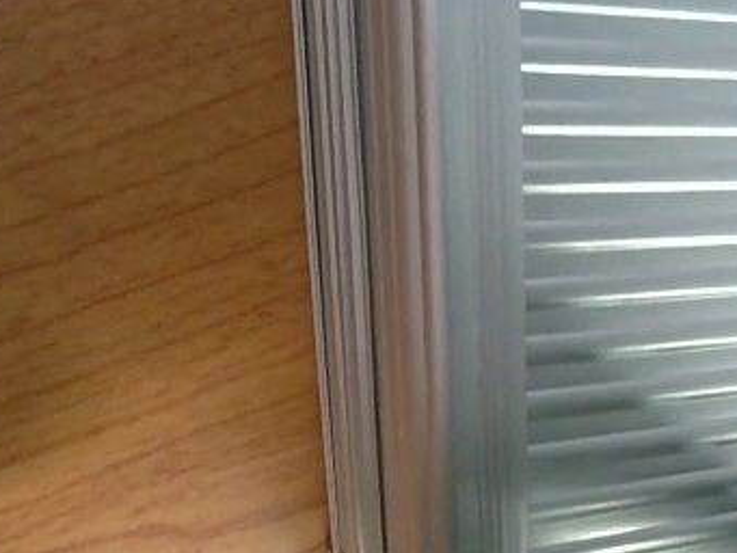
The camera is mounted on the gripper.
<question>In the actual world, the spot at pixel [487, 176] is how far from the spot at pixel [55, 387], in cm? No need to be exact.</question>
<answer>I'd say 8 cm.</answer>
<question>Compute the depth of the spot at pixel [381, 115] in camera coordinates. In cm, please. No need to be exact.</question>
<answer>Looks like 7 cm.</answer>
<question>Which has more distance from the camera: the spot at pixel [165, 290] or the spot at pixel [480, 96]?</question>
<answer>The more distant is the spot at pixel [165, 290].</answer>
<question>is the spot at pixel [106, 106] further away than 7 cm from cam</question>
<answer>Yep.</answer>
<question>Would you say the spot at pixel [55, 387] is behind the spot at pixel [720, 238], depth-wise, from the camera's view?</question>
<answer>Yep.</answer>
